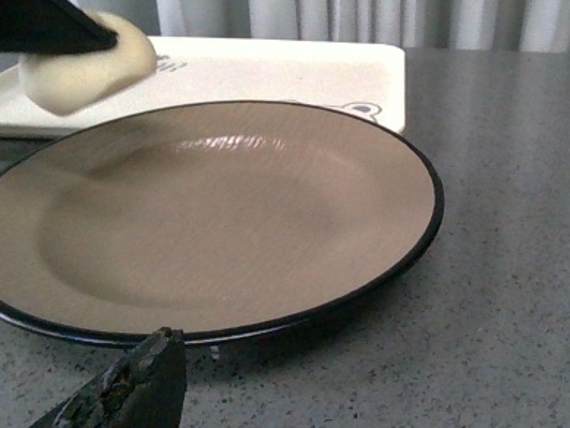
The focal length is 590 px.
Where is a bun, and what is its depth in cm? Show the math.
Pixel: (84, 63)
Edges: (24, 90), (141, 32)
Size in the image = √((141 - 24)² + (90 - 32)²) = 131 px
Real size ≈ 6.5 cm
Depth = focal length × real size / size in the image = 590 × 6.5 / 131 = 29.3 cm
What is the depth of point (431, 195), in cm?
28.1
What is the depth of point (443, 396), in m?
0.23
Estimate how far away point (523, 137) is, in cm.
47.6
